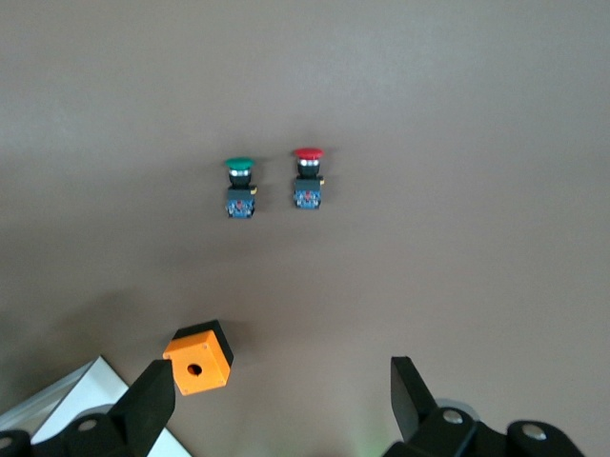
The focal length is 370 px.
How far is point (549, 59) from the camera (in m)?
0.46
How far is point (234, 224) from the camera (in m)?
0.54
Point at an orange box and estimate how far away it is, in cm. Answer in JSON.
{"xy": [200, 354], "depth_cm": 53.3}
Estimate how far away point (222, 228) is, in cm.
54.0
